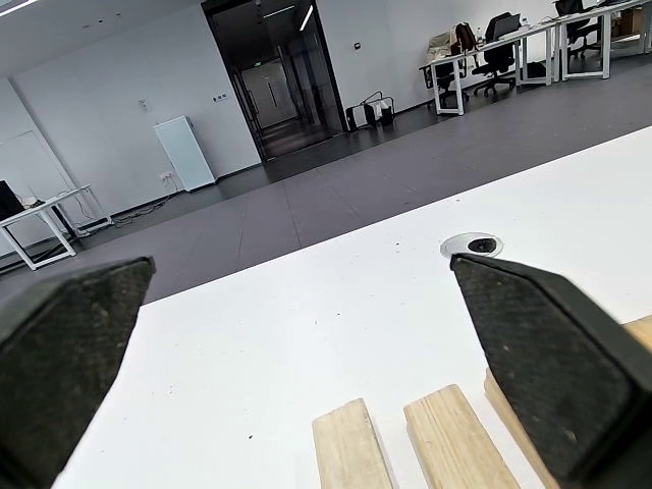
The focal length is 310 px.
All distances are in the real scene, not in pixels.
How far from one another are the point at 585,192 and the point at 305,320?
41.4cm

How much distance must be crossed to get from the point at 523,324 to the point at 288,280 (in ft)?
1.289

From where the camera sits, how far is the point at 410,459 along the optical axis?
18.8 centimetres

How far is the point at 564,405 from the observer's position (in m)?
0.056

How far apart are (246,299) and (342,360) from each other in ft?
0.685

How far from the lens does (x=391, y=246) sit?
0.447m

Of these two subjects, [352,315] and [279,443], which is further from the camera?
[352,315]

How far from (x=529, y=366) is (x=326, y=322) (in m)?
0.278

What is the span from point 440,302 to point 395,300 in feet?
0.154

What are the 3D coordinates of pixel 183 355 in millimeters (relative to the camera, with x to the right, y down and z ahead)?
(-167, 112, 363)

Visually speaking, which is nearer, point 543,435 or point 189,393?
point 543,435

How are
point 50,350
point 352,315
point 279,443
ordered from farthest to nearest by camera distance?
point 352,315 → point 279,443 → point 50,350

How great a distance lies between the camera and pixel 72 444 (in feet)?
0.203

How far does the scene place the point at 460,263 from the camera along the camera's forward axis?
9.0 cm

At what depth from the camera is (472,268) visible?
0.279 ft

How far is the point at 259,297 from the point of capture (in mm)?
428

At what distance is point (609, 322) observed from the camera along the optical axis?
53 mm

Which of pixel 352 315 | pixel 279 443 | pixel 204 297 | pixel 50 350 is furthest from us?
pixel 204 297

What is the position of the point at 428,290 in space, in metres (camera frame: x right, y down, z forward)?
(0.110, 0.034, 0.331)

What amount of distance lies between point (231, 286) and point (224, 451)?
0.940 feet

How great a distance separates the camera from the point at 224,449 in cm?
23.4

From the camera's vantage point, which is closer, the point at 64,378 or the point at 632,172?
the point at 64,378

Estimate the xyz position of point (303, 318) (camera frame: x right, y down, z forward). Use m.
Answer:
(-0.027, 0.068, 0.356)
